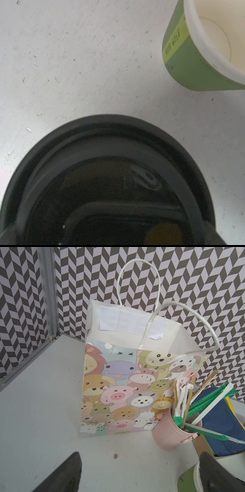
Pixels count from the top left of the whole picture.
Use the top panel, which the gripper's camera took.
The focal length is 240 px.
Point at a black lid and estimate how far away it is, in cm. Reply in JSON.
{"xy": [104, 158], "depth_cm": 8.2}
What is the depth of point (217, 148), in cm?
21.3
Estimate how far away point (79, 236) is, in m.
0.079
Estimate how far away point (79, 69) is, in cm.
21.8
